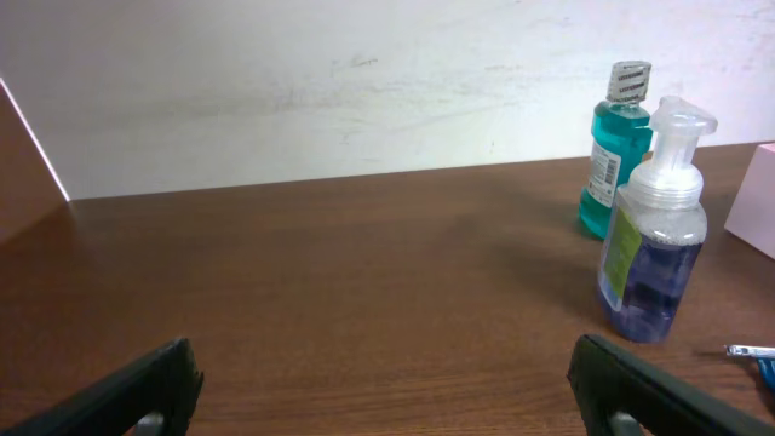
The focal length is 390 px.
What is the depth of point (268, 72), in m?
0.553
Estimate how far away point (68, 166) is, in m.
0.625
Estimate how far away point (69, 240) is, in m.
0.532
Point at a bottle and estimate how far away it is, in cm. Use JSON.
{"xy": [658, 230], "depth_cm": 26.2}
